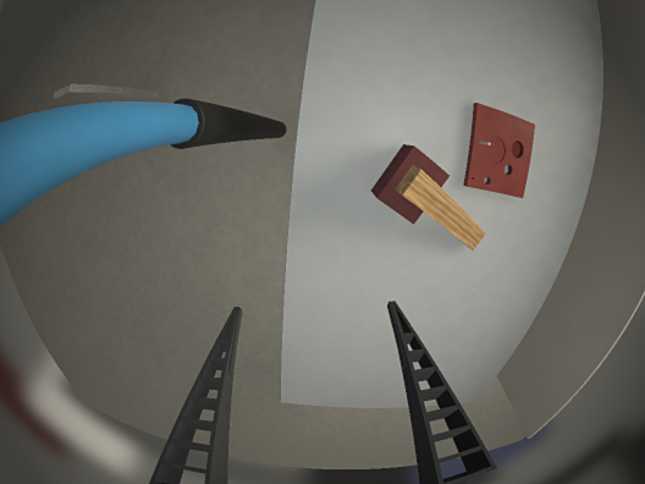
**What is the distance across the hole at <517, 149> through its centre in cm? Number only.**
3.4

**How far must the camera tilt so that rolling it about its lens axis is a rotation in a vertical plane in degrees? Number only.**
67

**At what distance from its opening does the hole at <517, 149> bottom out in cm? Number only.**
1.1

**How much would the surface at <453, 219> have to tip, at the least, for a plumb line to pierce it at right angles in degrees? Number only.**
21

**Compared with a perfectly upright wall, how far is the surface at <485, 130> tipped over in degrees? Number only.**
89

